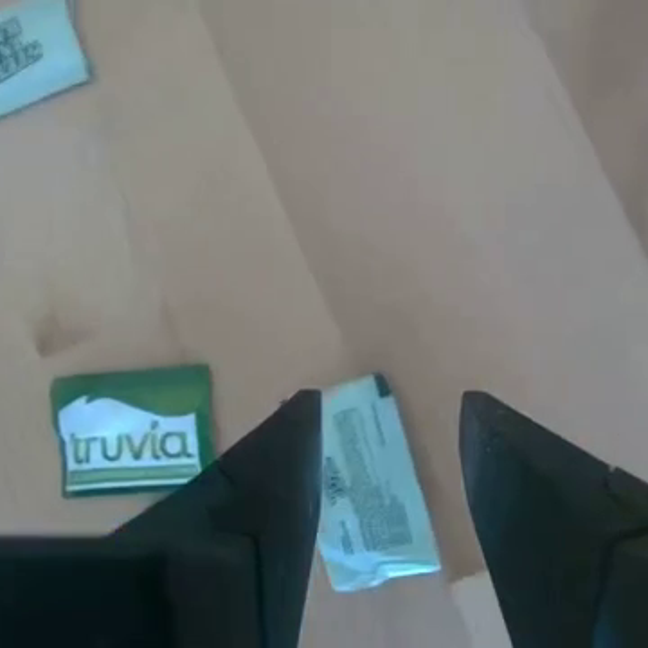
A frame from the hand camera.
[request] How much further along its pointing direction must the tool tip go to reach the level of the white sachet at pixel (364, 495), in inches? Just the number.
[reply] 2.1
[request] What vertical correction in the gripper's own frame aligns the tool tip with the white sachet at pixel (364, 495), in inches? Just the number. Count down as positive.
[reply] +2.3
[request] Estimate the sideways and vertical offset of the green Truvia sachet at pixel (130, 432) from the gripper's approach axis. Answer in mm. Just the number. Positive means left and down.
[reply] [+74, +43]
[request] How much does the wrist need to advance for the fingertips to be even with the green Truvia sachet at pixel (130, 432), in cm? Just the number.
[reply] 6.6
